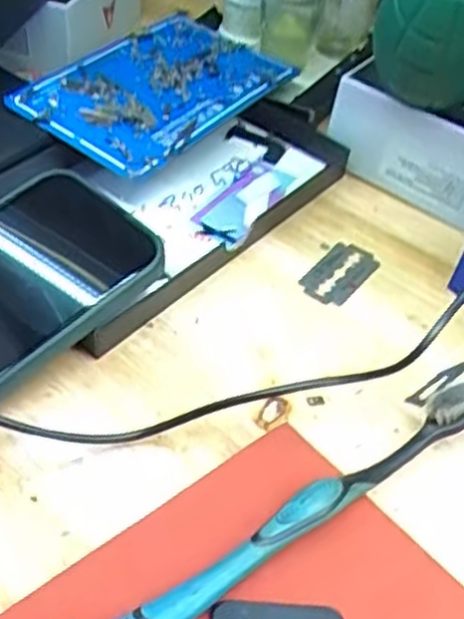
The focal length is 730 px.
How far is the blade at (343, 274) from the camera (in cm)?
32.5
